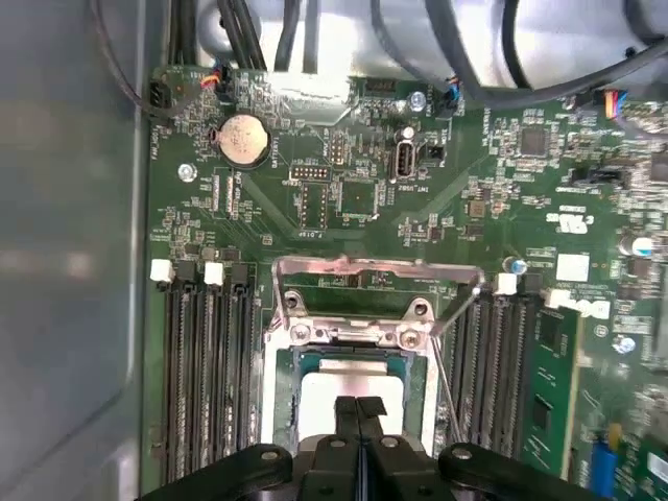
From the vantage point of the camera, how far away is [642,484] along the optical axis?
0.163 metres

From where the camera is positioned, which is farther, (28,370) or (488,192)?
(488,192)

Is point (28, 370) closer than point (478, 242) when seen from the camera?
Yes

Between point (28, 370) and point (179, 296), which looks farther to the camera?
point (179, 296)

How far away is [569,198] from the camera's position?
181 millimetres

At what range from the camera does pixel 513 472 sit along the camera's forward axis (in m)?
0.098

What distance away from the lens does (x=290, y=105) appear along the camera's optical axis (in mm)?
175

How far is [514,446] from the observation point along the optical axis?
7.27 inches

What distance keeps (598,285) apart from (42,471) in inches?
8.68

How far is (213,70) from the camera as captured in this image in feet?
0.509

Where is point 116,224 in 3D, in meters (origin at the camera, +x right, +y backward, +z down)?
(-0.083, -0.157, -0.012)

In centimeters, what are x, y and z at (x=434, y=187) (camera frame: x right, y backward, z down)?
(4.4, -17.9, -3.0)

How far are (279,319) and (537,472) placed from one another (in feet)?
0.364

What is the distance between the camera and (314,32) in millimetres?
188

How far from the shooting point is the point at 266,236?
0.586ft

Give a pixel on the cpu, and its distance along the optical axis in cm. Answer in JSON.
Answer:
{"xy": [326, 387], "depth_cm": 17.3}

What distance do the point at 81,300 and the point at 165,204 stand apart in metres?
0.056

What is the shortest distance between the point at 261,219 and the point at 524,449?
15.3 centimetres
